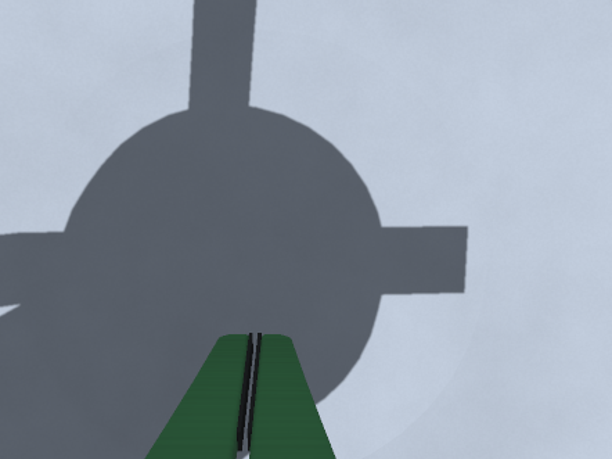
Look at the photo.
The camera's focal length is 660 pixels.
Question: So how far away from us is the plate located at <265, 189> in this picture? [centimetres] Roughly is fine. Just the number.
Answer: 21

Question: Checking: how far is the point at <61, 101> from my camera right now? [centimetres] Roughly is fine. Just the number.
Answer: 20

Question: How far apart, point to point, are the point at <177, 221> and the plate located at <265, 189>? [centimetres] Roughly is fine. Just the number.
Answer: 3

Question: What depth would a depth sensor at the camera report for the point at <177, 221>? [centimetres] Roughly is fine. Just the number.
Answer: 21

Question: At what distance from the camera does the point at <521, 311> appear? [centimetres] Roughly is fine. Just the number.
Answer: 22

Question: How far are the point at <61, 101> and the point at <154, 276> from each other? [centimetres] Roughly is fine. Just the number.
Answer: 6

